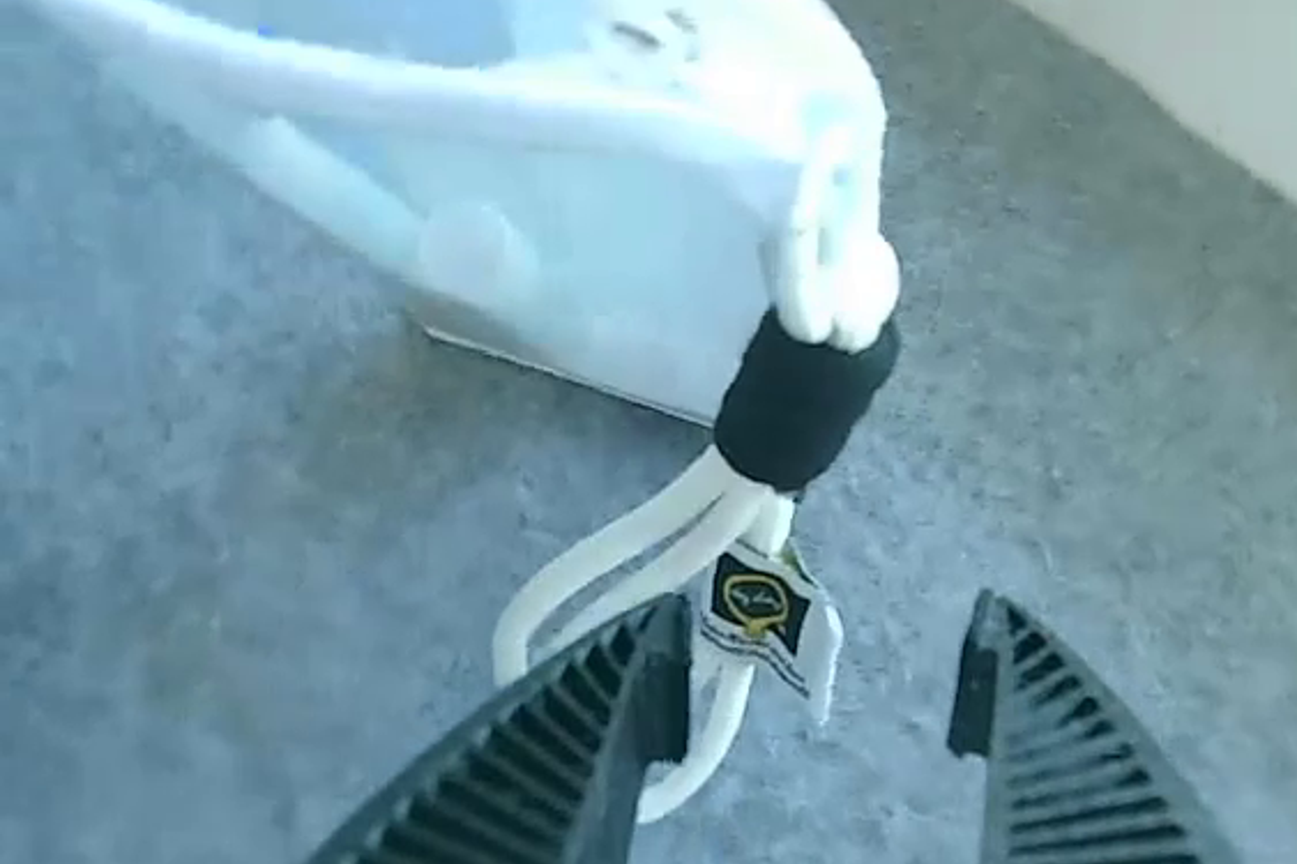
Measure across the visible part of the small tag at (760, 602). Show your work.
Actual size ≈ 2.5 cm
Opposite edges: (714, 568), (837, 658)
Apparent size = √((837 − 714)² + (658 − 568)²) = 152 px
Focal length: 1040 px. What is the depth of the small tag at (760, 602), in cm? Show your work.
Depth = focal length × actual size / apparent size = 1040 × 2.5 / 152 = 17.1 cm
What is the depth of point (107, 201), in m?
0.324
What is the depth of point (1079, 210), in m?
0.416
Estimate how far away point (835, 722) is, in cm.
25.5
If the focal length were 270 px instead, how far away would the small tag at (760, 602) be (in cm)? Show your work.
Depth = focal length × actual size / apparent size = 270 × 2.5 / 152 = 4.4 cm
